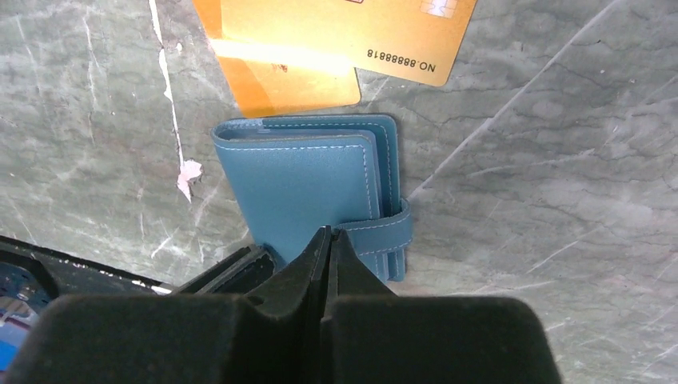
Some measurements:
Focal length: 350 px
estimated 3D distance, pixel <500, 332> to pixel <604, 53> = 12.0 centimeters
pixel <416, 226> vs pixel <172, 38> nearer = pixel <172, 38>
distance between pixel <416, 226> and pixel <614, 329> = 13.3 centimeters
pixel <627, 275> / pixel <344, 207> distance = 14.4 centimeters
